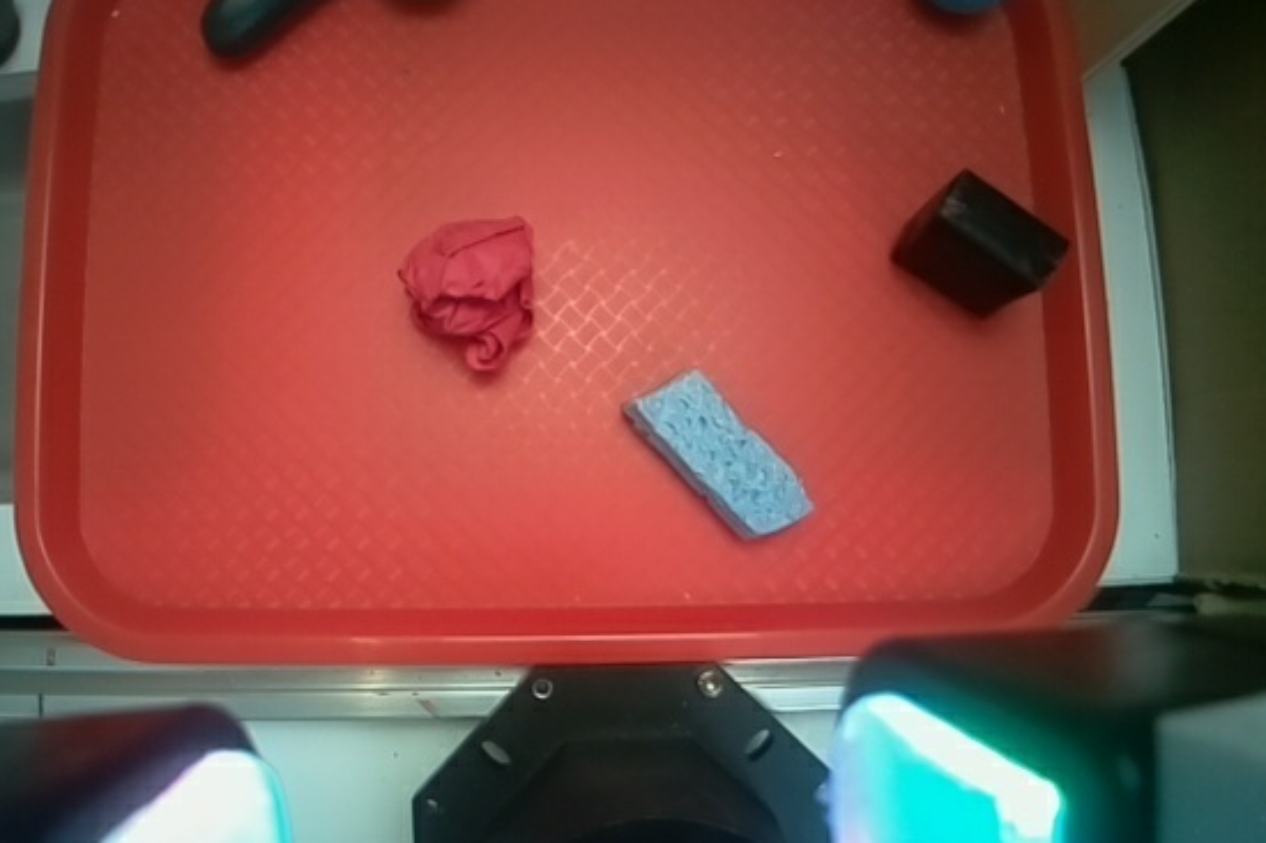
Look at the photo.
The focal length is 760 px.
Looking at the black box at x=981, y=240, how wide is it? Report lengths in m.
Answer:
roughly 0.049 metres
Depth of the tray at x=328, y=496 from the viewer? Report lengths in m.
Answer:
roughly 0.283 metres
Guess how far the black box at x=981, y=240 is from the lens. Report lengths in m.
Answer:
roughly 0.254 metres
